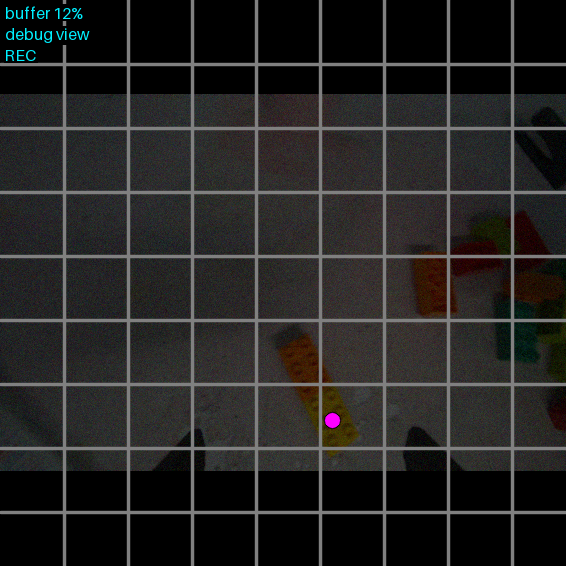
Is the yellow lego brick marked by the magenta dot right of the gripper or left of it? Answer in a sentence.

To line up with the yellow lego brick marked by the magenta dot, the gripper must shift right.

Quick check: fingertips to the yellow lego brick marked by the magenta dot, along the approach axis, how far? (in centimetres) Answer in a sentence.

The axial distance from the jaws to the yellow lego brick marked by the magenta dot is 9.0 cm.

